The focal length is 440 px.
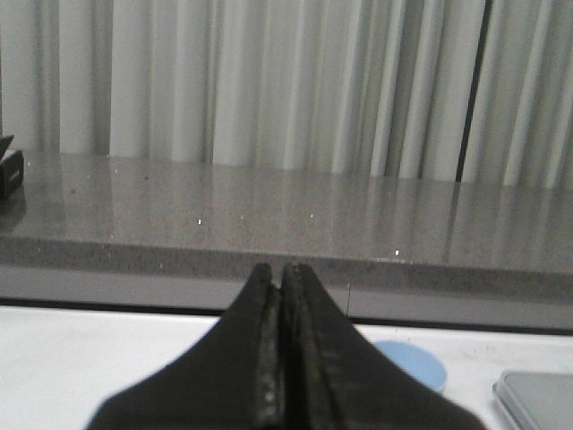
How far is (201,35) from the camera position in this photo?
1121mm

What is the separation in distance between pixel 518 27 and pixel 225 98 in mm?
787

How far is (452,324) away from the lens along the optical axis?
0.625m

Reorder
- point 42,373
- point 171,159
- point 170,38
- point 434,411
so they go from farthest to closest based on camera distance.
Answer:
point 171,159 → point 170,38 → point 42,373 → point 434,411

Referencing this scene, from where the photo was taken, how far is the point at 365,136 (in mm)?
1218

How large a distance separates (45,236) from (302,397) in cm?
59.8

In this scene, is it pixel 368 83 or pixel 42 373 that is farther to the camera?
pixel 368 83

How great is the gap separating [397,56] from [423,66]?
2.90 inches

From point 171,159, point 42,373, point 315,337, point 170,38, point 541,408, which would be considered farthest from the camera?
point 171,159

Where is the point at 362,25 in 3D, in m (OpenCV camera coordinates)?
(0.191, -0.431, 1.122)

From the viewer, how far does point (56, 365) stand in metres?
0.474

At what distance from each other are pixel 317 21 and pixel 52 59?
2.249 ft

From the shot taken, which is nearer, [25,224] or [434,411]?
[434,411]

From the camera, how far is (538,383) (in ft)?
1.446

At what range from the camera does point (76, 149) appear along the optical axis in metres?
1.158

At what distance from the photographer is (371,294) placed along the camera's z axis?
23.99 inches

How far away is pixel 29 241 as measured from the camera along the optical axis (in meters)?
0.575

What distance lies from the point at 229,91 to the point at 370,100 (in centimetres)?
37.8

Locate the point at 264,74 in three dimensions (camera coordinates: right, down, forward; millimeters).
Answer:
(-60, -319, 1167)

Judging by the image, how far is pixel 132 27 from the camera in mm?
1095

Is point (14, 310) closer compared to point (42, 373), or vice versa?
point (42, 373)

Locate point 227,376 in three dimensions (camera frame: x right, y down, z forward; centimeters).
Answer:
(-0.9, 2.7, 6.6)

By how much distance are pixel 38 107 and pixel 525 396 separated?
1207 mm
